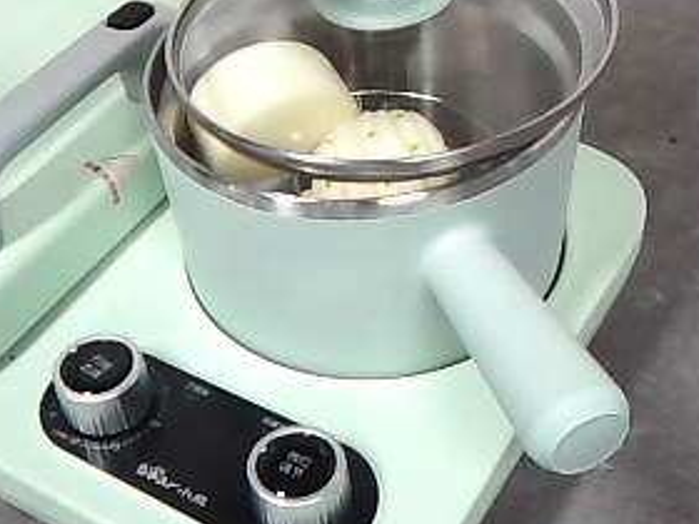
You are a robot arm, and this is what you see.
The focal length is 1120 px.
| max dimension of the straight handle (centimetres) | 8.8 |
| the straight handle width estimate (centimetres) | 2.8 |
| the straight handle compared to the smooth bun, nearer | straight handle |
